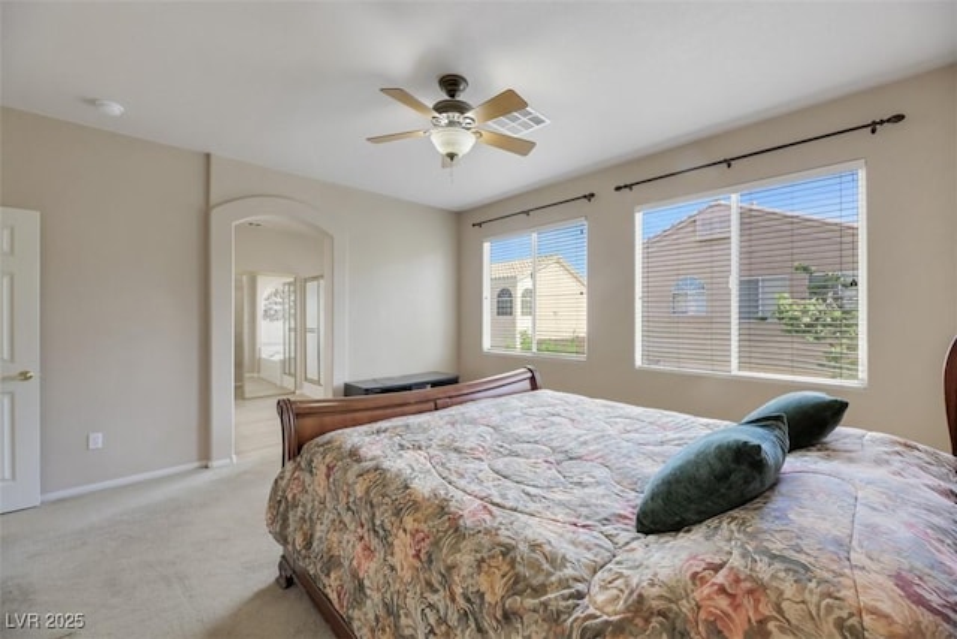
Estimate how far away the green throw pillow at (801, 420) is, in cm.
157.1
